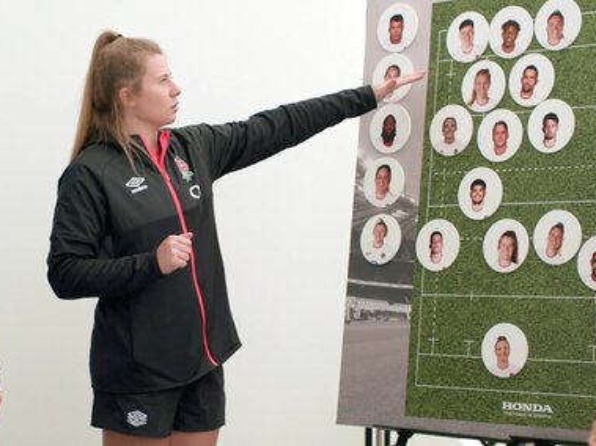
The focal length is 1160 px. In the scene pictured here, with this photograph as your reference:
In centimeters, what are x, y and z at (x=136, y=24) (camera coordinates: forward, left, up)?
(374, 52, 64)

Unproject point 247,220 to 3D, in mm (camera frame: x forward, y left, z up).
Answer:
(3753, 163, 8)

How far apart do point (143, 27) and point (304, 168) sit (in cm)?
69

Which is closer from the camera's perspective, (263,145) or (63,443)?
(263,145)

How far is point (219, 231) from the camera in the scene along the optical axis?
3757 millimetres

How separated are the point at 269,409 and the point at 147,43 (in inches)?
57.4

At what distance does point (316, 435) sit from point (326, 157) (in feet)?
2.96

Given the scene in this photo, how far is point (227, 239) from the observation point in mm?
3760

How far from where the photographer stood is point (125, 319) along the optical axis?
2.57 m

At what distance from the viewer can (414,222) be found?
2866 millimetres

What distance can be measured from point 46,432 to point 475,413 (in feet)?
4.99

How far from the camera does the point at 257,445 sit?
12.3ft

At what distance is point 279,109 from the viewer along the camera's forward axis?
2885 mm

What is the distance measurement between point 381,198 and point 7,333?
1384 mm

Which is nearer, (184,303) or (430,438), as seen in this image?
(184,303)

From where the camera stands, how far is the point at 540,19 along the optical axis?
109 inches

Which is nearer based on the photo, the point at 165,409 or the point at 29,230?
the point at 165,409

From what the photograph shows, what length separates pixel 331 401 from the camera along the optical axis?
12.3 ft

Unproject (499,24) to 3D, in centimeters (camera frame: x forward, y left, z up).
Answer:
(282, -48, 48)

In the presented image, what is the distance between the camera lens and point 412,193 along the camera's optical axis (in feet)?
9.43

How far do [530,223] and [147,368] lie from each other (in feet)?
3.12
